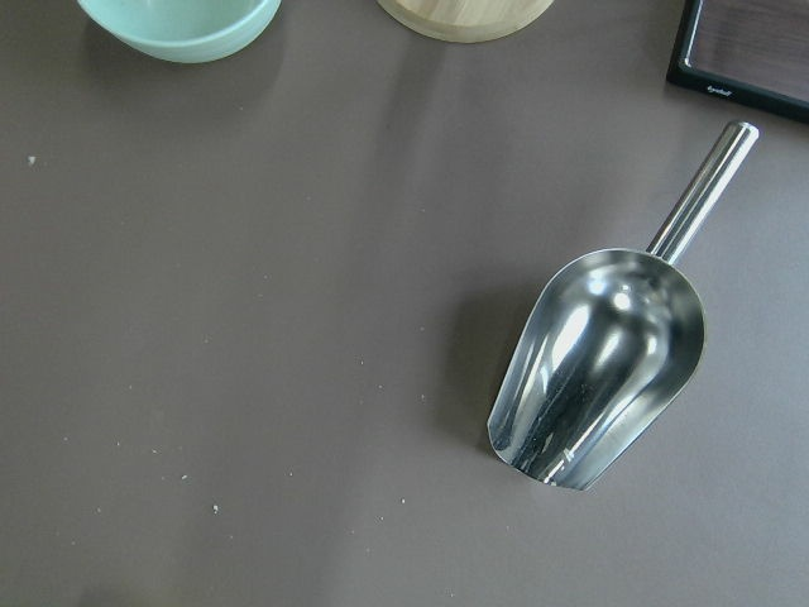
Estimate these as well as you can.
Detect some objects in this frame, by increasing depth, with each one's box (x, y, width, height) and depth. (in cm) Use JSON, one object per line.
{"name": "metal scoop", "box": [488, 121, 270, 368], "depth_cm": 35.1}
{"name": "black digital scale", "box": [667, 0, 142, 121], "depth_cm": 39.7}

